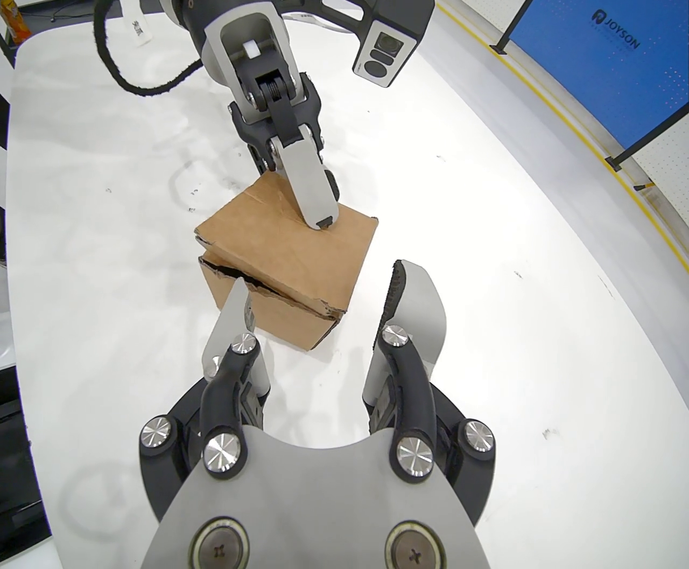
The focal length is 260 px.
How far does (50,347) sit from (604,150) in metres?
2.953

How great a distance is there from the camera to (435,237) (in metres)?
0.288

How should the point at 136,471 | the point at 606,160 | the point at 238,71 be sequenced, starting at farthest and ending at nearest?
the point at 606,160
the point at 136,471
the point at 238,71

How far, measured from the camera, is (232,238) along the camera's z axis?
144 mm

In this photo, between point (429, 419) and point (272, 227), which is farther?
point (272, 227)

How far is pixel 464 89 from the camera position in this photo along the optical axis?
1.672 metres

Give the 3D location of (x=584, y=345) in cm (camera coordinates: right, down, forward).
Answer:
(28.1, 7.7, 27.2)

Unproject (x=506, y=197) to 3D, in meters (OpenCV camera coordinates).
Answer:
(0.236, -0.104, 0.343)

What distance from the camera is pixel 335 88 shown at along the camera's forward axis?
0.363m

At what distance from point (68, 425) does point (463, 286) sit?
0.333 meters

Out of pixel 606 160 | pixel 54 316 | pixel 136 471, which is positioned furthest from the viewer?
pixel 606 160

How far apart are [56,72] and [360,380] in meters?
0.470

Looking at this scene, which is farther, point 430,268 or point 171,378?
point 430,268

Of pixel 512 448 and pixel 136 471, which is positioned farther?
pixel 512 448

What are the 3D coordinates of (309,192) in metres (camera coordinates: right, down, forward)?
(-0.012, -0.047, 0.149)

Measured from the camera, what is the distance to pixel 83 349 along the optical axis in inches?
7.14

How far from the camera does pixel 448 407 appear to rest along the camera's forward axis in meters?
0.076

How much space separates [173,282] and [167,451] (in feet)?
0.567

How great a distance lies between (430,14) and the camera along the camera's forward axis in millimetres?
156

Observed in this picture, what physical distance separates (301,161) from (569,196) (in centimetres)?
199.3

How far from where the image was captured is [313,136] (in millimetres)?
150

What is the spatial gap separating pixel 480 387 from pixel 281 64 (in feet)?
0.913

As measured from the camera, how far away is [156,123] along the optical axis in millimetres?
275
